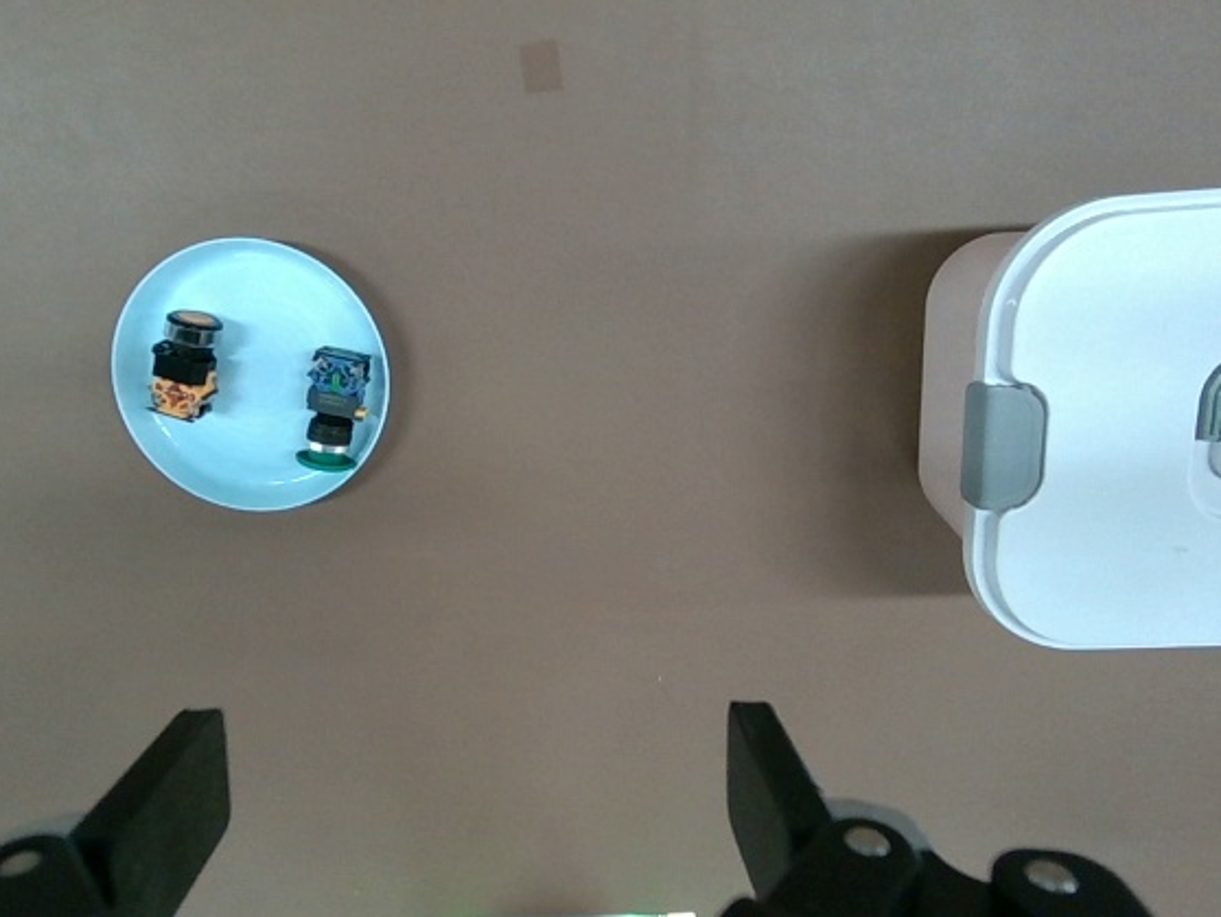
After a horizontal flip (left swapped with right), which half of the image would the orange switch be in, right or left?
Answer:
right
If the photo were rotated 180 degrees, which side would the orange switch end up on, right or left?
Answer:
right
